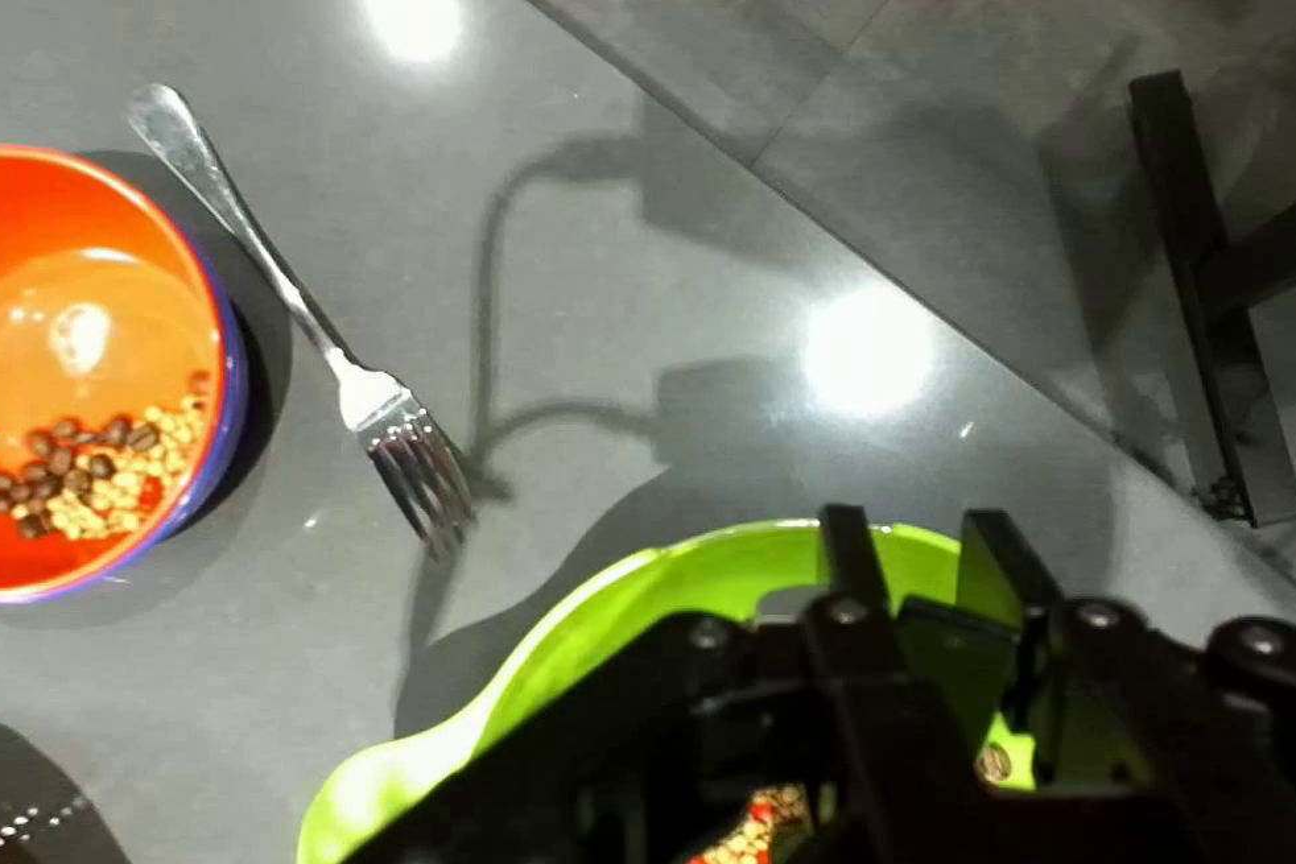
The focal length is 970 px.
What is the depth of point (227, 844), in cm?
33.3
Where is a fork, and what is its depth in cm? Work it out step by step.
Pixel: (403, 439)
Edge pixels: (152, 84), (462, 530)
Apparent size = √((462 - 152)² + (530 - 84)²) = 543 px
Physical size ≈ 20.1 cm
Distance from the camera = focal length · physical size / apparent size = 970 · 20.1 / 543 = 35.9 cm
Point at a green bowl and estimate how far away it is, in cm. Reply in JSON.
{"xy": [636, 595], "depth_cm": 26.6}
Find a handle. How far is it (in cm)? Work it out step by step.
Pixel: (161, 116)
Edge pixels: (140, 89), (344, 361)
Apparent size = √((344 - 140)² + (361 - 89)²) = 340 px
Physical size ≈ 12.9 cm
Distance from the camera = focal length · physical size / apparent size = 970 · 12.9 / 340 = 36.8 cm
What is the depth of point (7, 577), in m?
0.304
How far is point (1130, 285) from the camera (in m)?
1.268
